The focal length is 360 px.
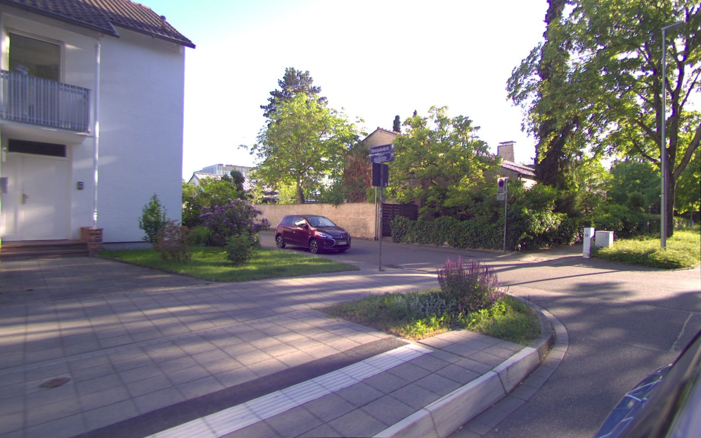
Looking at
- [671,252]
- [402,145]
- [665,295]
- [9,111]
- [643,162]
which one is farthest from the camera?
[643,162]

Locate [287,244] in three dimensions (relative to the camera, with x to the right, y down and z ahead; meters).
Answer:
(-2.51, 1.21, 15.64)

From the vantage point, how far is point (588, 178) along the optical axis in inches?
1345

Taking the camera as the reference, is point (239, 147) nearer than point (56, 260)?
No

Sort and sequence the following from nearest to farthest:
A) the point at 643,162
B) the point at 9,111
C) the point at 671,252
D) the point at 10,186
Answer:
the point at 9,111, the point at 10,186, the point at 671,252, the point at 643,162

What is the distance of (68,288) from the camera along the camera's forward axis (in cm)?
633

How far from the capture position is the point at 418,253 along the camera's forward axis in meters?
14.8

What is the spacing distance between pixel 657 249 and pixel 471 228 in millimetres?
6461

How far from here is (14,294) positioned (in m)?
5.84

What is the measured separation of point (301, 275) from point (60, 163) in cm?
717

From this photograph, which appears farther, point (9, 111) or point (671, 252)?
point (671, 252)

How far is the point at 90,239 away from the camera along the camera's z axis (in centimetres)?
886

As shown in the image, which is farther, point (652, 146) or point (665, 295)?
point (652, 146)

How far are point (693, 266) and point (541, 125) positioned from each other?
9175mm

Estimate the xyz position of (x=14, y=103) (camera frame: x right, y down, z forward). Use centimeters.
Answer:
(-734, -236, 802)

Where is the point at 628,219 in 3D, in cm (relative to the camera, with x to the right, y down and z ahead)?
(2073, 30, 2659)

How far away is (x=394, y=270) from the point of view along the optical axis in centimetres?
981

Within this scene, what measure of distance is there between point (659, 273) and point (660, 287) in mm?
2926

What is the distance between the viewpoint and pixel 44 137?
9059 millimetres

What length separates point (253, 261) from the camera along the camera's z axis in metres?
9.79

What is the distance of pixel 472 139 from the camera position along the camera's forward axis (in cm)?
1912

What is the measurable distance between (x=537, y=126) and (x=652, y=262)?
8.39 meters

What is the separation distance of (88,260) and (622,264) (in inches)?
623
